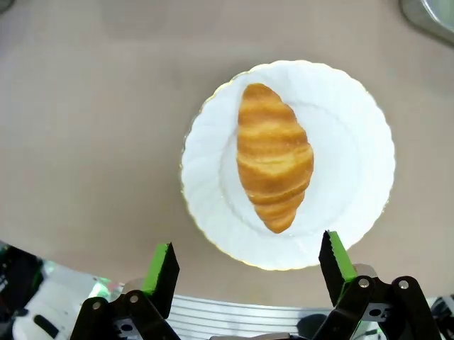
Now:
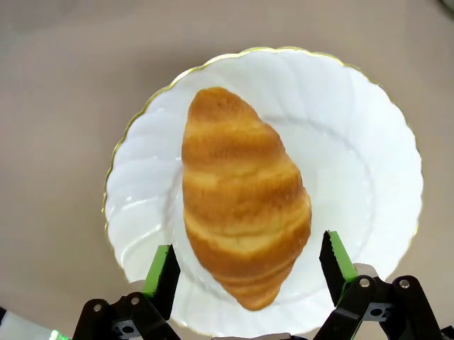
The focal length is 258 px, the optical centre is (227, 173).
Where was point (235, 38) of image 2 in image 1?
[267, 54]
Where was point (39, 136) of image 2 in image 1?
[132, 110]
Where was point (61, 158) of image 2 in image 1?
[149, 125]
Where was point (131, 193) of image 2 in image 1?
[201, 147]
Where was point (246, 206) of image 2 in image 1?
[274, 146]
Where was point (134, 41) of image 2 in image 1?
[205, 53]
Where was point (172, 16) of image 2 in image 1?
[230, 39]
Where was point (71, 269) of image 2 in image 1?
[140, 212]
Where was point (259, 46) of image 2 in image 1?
[282, 59]
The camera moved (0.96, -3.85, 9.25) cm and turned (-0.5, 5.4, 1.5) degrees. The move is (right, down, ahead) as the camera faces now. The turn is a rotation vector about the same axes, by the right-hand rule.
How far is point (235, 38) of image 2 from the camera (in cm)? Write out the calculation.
Match in image 1: (267, 54)
Lens distortion: too large to triangulate
Depth by eye: about 13.1 cm
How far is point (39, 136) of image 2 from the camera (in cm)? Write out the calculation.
Match in image 1: (132, 110)
Lens distortion: too large to triangulate
Depth by eye: about 14.7 cm
